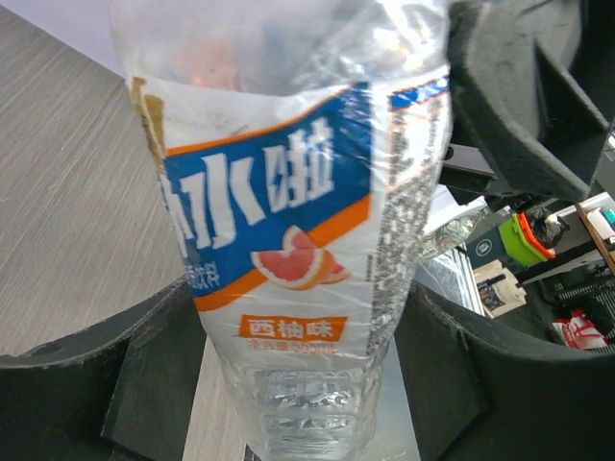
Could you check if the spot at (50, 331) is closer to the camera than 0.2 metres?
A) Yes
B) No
B) No
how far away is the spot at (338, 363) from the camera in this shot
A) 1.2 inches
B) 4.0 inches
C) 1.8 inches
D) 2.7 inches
B) 4.0 inches
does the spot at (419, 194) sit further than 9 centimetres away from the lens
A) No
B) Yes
A) No
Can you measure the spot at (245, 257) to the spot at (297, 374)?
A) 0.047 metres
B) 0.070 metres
A) 0.047 metres
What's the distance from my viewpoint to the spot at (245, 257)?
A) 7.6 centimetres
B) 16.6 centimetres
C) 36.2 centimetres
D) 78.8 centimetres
A) 7.6 centimetres
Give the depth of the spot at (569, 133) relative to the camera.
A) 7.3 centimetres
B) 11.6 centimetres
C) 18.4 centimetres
B) 11.6 centimetres
